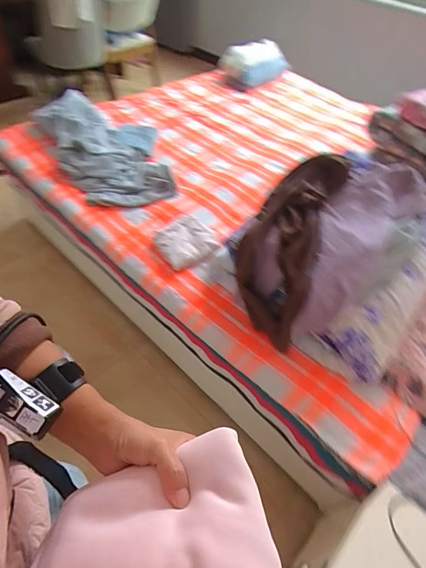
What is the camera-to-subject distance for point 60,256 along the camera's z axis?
5.683 ft

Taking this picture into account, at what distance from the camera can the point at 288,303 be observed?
93.3cm

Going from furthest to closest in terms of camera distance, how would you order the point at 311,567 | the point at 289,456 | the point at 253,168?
the point at 253,168, the point at 289,456, the point at 311,567

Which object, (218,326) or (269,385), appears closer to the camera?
(269,385)

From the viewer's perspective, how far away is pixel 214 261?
1.121 metres

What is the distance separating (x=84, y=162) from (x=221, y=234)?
66.2 cm

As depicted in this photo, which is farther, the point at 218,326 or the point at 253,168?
the point at 253,168

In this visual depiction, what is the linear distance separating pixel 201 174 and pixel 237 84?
0.944 m

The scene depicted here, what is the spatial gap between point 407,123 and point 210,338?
1223 millimetres

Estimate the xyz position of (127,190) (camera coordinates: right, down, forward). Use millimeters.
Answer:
(-342, -373, 1387)

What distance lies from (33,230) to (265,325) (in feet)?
4.756

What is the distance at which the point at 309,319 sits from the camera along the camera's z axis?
875 mm

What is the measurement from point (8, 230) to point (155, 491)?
201.6 cm

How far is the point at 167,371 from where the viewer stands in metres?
1.455

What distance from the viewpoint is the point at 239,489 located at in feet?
0.908

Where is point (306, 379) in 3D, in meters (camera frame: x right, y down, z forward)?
(0.251, 0.257, 0.935)

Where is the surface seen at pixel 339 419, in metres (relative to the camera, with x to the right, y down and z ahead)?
(0.321, 0.343, 0.876)

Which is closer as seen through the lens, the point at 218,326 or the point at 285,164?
the point at 218,326

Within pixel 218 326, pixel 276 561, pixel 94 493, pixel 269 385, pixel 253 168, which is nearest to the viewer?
pixel 276 561

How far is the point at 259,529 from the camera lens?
0.823ft

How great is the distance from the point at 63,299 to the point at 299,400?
126.2 cm

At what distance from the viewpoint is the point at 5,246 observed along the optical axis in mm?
1922

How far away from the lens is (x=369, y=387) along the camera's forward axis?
3.011 ft
